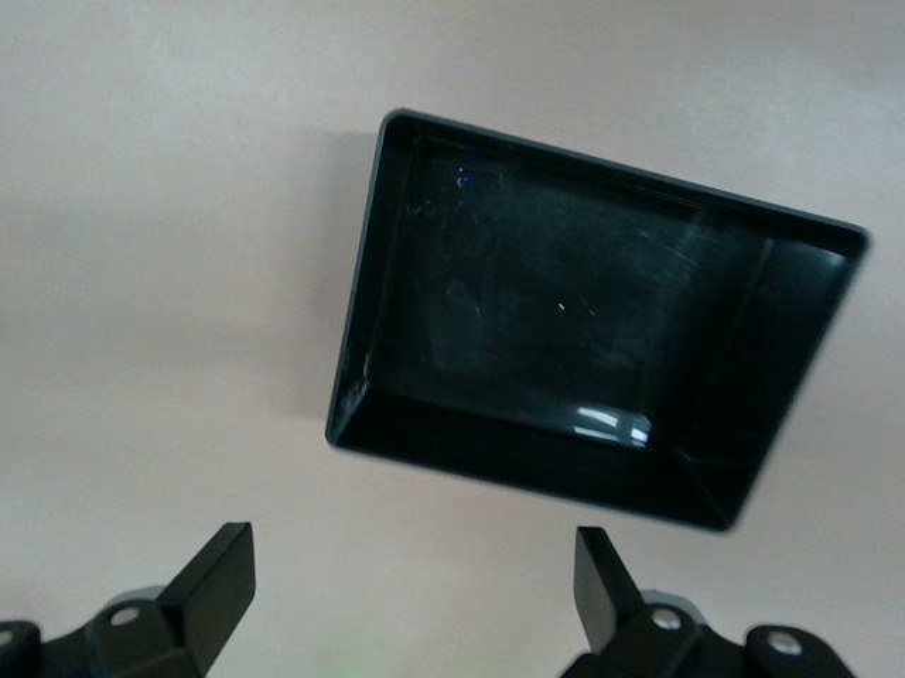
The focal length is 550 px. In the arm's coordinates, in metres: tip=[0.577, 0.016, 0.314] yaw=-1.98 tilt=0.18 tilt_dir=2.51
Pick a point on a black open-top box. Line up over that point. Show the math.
Black open-top box: pixel (583, 328)
Where the gripper would land: (453, 304)
Offset right in the picture ≈ 0.112 m
Offset up in the picture ≈ -0.021 m
Picture right, in the arm's axes = (cos(yaw), sin(yaw)) = (cos(-1.98), sin(-1.98)) = (-0.398, -0.917)
Picture up, in the arm's axes = (-sin(yaw), cos(yaw)) = (0.917, -0.398)
Move = offset right · picture right + offset up · picture up = 0.112 · (-0.398, -0.917) + (-0.021) · (0.917, -0.398) = (-0.064, -0.094) m
New position = tip + move = (0.577, 0.016) + (-0.064, -0.094) = (0.513, -0.078) m
Length of the move = √((-0.064)² + (-0.094)²) = 0.114 m
Lined up already (within 0.02 m)? 0.114 ≥ 0.02, so no
